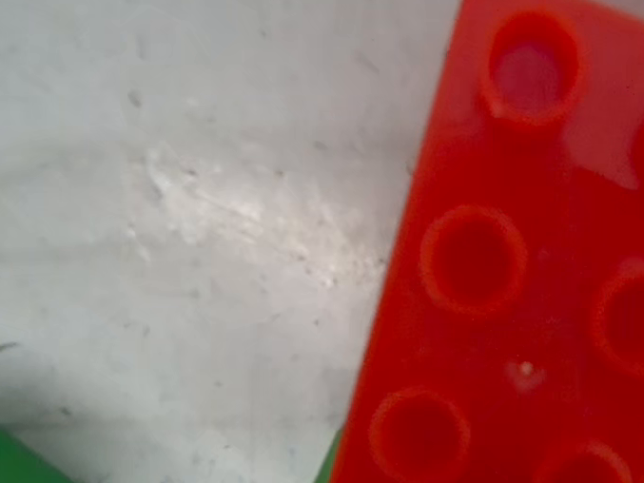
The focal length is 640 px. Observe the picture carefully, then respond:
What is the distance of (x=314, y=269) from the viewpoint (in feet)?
0.320

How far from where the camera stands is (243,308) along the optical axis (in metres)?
0.105

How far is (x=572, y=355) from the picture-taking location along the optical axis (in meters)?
0.056

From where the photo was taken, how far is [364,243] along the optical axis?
0.093 meters

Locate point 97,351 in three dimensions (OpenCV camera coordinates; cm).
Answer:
(-3.5, 1.8, 11.8)

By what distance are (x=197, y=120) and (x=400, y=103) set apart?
0.028 m

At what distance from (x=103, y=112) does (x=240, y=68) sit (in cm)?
2.1

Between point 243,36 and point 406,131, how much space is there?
22 millimetres

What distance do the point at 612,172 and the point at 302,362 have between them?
0.063 metres

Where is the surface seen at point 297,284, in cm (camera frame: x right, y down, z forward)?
(-0.3, 0.6, 10.0)

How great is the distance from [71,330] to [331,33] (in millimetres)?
65

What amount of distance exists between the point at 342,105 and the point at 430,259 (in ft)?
0.118

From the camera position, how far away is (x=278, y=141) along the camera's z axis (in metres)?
0.092

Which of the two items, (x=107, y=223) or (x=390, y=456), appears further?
(x=107, y=223)

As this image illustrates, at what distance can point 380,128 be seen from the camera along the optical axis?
8.6 centimetres

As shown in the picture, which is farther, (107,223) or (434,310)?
(107,223)

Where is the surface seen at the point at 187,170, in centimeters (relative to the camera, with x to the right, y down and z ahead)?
(-1.7, -0.8, 9.9)

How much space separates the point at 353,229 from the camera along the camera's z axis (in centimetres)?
9.3

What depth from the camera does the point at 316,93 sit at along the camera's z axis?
0.088 meters

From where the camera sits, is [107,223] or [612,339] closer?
[612,339]

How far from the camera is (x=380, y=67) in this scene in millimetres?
83
